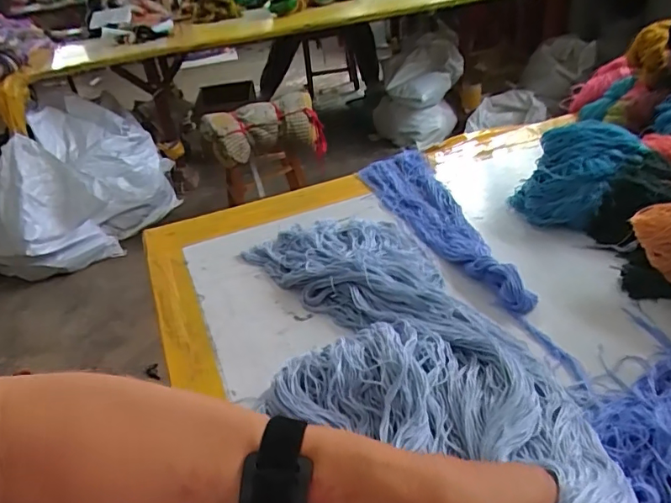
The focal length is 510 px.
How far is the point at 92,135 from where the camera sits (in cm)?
209.3

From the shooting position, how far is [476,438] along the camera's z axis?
37.2 cm

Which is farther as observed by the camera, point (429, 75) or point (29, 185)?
point (429, 75)

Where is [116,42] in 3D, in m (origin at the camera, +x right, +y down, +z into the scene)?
(-0.989, -0.943, 2.316)

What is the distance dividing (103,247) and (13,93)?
0.637m

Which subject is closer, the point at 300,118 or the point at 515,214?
the point at 515,214

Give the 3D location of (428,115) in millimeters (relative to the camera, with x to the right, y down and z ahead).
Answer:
(443, -647, 2445)

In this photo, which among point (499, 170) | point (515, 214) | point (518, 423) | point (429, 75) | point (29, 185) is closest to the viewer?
point (518, 423)

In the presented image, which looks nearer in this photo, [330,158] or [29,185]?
[29,185]

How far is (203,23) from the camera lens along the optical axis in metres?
2.420

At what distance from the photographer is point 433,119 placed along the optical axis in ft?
8.089

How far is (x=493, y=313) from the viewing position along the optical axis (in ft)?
1.793

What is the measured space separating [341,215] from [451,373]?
1.235ft

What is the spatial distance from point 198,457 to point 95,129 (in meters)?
2.134

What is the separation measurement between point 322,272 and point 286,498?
0.328 m

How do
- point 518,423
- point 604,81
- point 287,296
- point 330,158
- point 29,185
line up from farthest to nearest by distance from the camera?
point 330,158 → point 29,185 → point 604,81 → point 287,296 → point 518,423

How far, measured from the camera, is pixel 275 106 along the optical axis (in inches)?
70.39

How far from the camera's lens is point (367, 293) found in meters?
0.549

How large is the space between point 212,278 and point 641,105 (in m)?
0.695

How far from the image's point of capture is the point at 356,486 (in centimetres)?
26.7

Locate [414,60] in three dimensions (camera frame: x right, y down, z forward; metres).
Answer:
(0.395, -0.948, 2.553)

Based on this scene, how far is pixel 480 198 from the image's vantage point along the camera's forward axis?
82.1 cm

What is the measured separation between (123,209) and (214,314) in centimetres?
175.3
